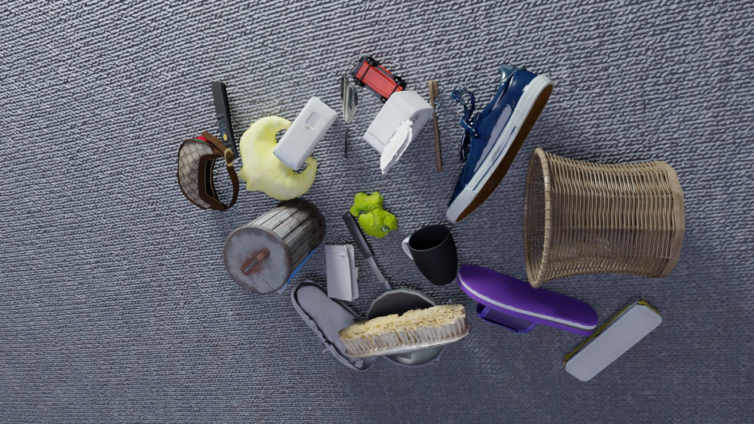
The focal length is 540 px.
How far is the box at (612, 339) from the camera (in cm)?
104.4
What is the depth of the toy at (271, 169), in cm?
105.6
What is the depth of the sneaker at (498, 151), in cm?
93.7
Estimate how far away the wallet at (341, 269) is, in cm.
110.8
